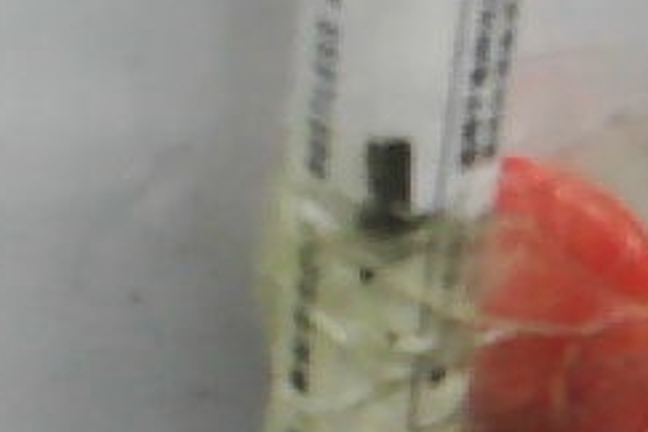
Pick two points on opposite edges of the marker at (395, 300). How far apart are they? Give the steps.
Physical size ≈ 1.4 cm
Edges: (269, 285), (470, 310)
Size in pixels = √((470 - 269)² + (310 - 285)²) = 203 px
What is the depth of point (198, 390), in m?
0.131
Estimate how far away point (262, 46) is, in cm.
11.0
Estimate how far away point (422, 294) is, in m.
0.087
